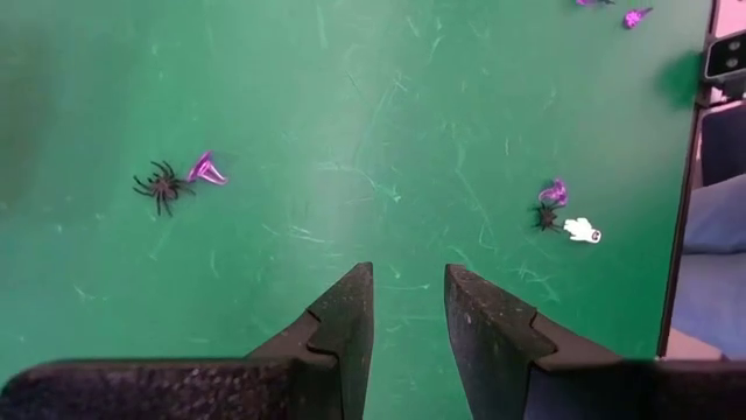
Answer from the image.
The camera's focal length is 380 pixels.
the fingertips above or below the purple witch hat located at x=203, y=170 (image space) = below
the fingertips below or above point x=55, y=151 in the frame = below
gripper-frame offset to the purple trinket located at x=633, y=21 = right 24.0 cm, up 10.7 cm, forward 31.1 cm
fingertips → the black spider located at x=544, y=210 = 26.2 cm
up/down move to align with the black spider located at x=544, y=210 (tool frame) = down 5.5 cm
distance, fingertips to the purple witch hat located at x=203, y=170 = 18.7 cm
